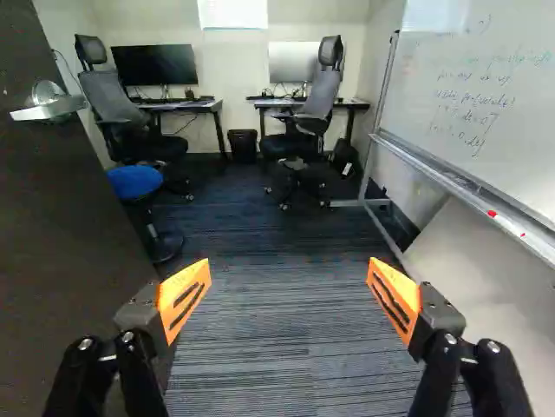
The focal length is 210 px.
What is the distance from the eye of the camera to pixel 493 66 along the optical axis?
651 mm

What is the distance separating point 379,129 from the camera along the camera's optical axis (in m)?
1.447

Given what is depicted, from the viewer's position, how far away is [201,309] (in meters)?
1.099

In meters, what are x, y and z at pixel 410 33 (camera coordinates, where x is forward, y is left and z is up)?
(1.053, -0.654, 0.954)

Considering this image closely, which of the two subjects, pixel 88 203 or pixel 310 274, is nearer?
pixel 88 203

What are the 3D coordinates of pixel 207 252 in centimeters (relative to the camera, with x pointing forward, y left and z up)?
(143.7, 54.1, -25.1)

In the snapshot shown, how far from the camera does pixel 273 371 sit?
873 millimetres

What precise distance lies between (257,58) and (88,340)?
286.8 centimetres

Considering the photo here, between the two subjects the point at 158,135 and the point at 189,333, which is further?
the point at 158,135

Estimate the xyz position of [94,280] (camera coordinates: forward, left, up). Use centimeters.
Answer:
(51.9, 48.8, -16.4)

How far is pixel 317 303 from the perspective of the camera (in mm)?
1126

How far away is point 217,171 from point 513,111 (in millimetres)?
2511

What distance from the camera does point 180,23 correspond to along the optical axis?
6.867 feet

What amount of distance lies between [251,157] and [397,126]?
1925mm

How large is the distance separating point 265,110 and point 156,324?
283.1 centimetres

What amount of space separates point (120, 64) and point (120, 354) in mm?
3103

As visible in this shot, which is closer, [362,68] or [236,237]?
[236,237]

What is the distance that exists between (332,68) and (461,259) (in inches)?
61.30

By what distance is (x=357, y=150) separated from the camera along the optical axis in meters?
2.595

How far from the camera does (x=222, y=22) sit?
209.5 centimetres

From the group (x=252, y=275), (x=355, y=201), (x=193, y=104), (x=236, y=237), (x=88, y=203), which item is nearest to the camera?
(x=88, y=203)

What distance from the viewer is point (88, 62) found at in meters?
1.474

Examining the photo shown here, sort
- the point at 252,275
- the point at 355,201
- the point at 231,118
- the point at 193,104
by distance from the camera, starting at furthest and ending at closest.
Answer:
the point at 231,118 > the point at 193,104 > the point at 355,201 > the point at 252,275
